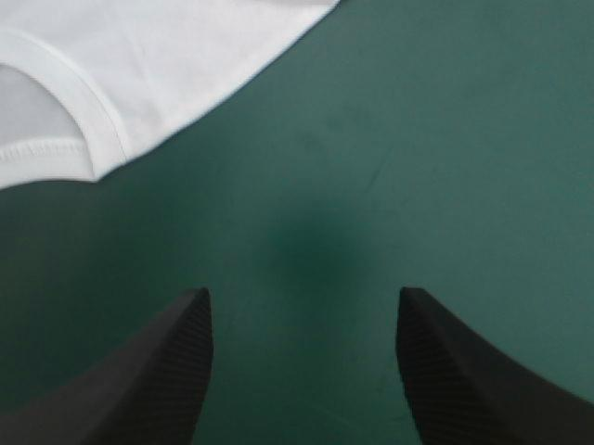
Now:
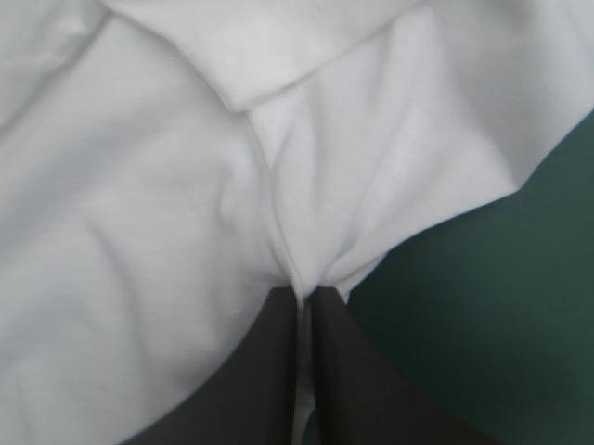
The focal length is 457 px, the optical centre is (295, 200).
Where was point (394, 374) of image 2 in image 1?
on the gripper
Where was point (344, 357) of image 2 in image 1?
on the gripper
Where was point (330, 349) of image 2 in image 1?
on the gripper
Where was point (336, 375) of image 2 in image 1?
on the gripper
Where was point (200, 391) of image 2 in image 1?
on the gripper
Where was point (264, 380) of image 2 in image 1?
on the gripper
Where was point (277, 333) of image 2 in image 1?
on the gripper
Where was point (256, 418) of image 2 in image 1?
on the gripper
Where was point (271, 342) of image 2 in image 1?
on the gripper
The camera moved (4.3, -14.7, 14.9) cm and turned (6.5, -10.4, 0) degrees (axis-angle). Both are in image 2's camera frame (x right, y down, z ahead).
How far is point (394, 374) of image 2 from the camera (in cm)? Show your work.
Match in image 1: it moves with the camera, so can't triangulate
Depth ≈ 8.0 cm
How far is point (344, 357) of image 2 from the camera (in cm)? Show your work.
Match in image 1: it moves with the camera, so can't triangulate
Depth ≈ 8.4 cm
